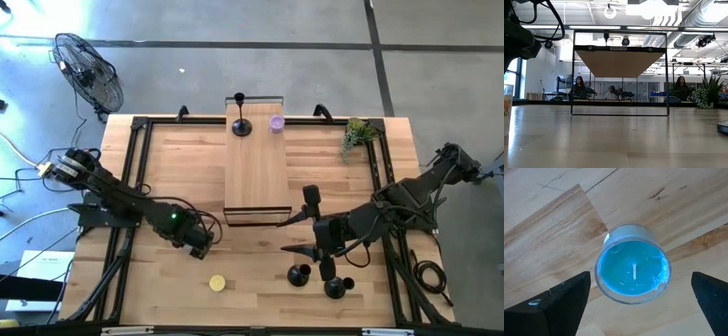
the point at 721,257 depth (from camera): 137 mm
the point at 652,206 camera depth: 122 mm
the point at 527,184 depth from viewpoint: 122 mm
